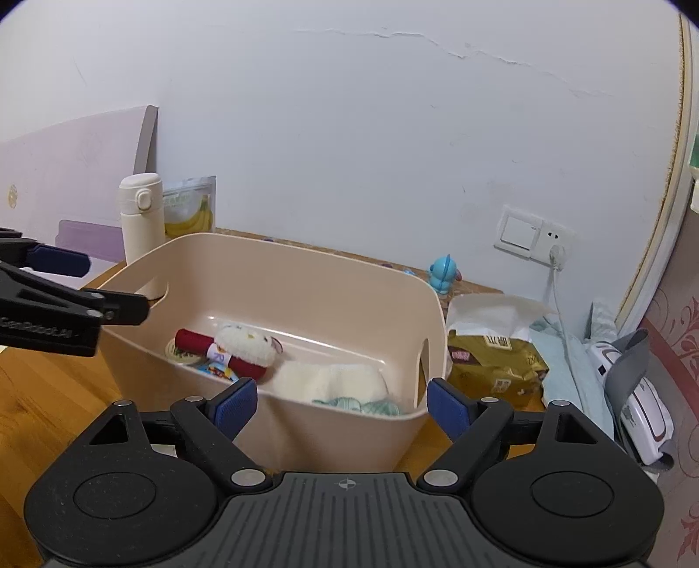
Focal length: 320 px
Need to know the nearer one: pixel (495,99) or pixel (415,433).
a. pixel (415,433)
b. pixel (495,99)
a
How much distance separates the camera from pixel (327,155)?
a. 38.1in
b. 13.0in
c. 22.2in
c
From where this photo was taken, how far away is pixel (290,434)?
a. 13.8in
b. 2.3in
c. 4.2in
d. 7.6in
d
